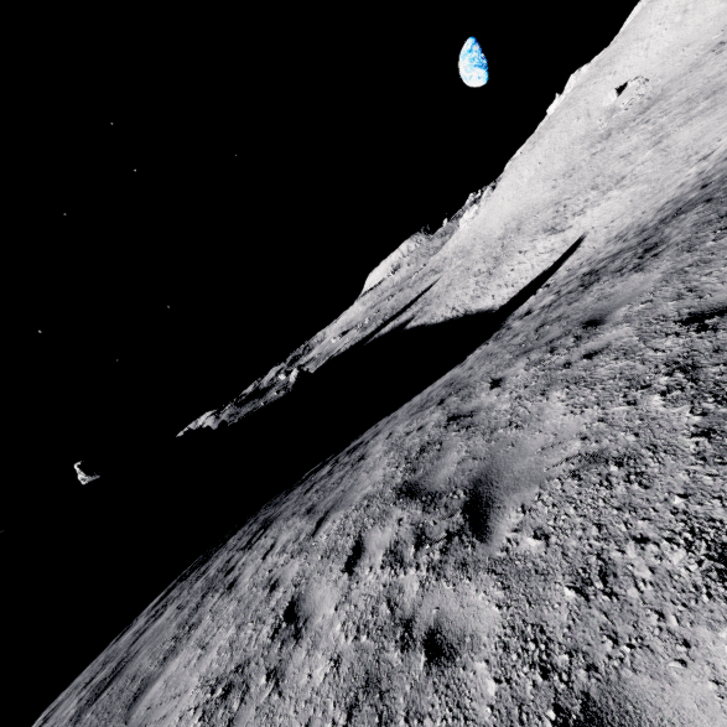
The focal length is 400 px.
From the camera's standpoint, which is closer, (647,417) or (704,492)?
(704,492)

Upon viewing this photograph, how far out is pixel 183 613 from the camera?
354 inches

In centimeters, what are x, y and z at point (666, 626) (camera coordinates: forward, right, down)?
(194, 153, 132)

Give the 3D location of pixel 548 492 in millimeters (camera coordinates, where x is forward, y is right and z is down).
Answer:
(3371, 1602, 1113)

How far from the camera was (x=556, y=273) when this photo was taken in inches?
1105

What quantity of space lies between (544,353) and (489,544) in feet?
14.4

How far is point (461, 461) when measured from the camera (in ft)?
17.3

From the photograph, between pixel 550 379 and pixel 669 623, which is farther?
pixel 550 379

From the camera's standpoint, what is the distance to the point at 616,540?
2.52 metres

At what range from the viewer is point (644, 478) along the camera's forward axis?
9.03 feet

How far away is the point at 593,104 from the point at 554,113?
742 inches

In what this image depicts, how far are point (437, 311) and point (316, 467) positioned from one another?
38764 mm

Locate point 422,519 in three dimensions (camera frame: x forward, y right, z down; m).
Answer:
(4.55, 0.70, 1.81)

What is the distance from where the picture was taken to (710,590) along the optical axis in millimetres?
1925

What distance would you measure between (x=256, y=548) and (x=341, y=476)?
260 centimetres

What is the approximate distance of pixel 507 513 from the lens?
353 cm

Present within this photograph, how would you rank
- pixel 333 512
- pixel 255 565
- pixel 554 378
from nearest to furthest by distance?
pixel 554 378 → pixel 333 512 → pixel 255 565

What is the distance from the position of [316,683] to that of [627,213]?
95.7 ft

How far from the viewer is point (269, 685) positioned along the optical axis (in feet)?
13.1

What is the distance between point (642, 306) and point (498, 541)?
162 inches

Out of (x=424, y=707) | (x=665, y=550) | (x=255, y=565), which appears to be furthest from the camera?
(x=255, y=565)

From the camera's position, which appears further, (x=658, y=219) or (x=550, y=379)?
(x=658, y=219)

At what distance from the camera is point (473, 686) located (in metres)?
2.39
